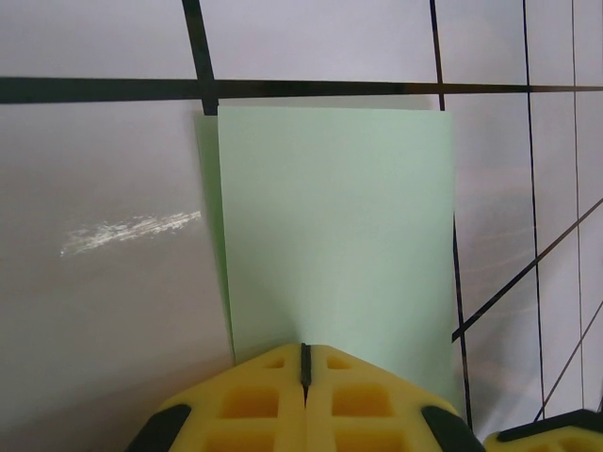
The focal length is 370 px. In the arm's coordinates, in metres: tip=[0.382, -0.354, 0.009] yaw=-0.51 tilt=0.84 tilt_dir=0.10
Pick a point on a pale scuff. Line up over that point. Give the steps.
Pale scuff: pixel (82, 240)
Going straight down, the gripper lands at: (293, 358)
Gap right in the image ≈ -0.048 m
Gap up in the image ≈ 0.033 m
Image right, in the arm's axes = (cos(yaw), sin(yaw)) = (cos(-0.51), sin(-0.51)) = (0.873, -0.488)
Image up, in the arm's axes = (-sin(yaw), cos(yaw)) = (0.488, 0.873)
Move = gap right * image right + gap up * image up = -0.048 * (0.873, -0.488) + 0.033 * (0.488, 0.873) = (-0.026, 0.052) m
Goal = tip + move = (0.382, -0.354) + (-0.026, 0.052) = (0.356, -0.302) m
Length of the move = sqrt((-0.026)^2 + 0.052^2) = 0.058 m
Lined up already (within 0.02 m)? 0.058 >= 0.02, so no
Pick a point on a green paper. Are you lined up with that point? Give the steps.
Green paper: pixel (337, 195)
Going straight down, the gripper lands at: (293, 358)
Gap right in the image ≈ 0.016 m
Gap up in the image ≈ 0.043 m
Image right, in the arm's axes = (cos(yaw), sin(yaw)) = (cos(-0.51), sin(-0.51)) = (0.873, -0.488)
Image up, in the arm's axes = (-sin(yaw), cos(yaw)) = (0.488, 0.873)
Move = gap right * image right + gap up * image up = 0.016 * (0.873, -0.488) + 0.043 * (0.488, 0.873) = (0.035, 0.030) m
Goal = tip + move = (0.382, -0.354) + (0.035, 0.030) = (0.417, -0.324) m
Length of the move = sqrt(0.035^2 + 0.030^2) = 0.046 m
Lined up (within 0.02 m)? 0.046 >= 0.02, so no
